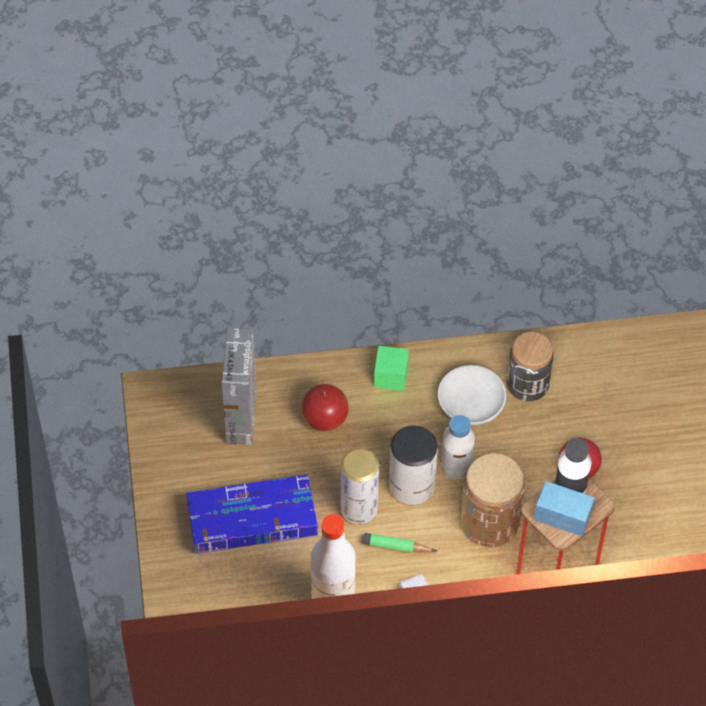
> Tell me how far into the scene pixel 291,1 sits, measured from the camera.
5.06 meters.
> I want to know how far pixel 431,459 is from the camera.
3.29 meters.
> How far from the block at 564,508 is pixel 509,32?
2.11 meters.
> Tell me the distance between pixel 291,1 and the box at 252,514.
1.98 meters.
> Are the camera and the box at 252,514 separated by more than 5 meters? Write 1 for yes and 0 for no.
0
